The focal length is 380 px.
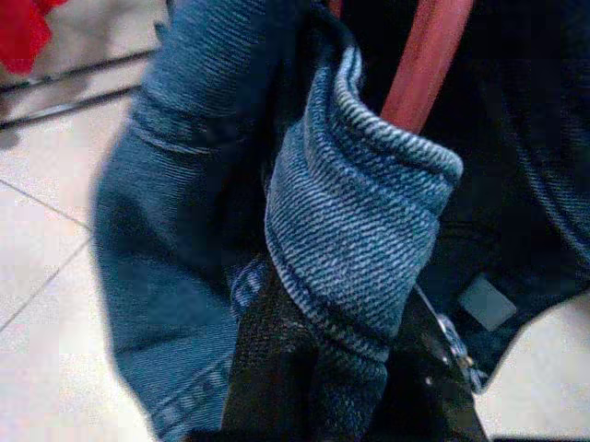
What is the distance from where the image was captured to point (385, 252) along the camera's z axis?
0.057m

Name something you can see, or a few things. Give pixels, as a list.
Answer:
- red hanger (425, 64)

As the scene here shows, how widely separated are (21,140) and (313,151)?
1066 mm

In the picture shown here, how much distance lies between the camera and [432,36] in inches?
2.37

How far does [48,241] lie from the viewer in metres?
0.782

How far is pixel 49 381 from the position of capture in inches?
25.76

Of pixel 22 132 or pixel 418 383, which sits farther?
pixel 22 132

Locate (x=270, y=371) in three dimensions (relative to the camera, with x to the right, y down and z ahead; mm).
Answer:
(-4, 22, 54)

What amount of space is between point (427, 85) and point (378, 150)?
0.019m

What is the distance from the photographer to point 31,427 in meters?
0.617

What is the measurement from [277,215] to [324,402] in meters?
0.031

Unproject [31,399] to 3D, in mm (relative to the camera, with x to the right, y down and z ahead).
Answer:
(-453, 305, 639)

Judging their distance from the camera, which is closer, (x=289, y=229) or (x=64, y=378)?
(x=289, y=229)

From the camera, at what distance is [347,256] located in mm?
59

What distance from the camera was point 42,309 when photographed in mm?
717

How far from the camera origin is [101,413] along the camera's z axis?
2.086 ft
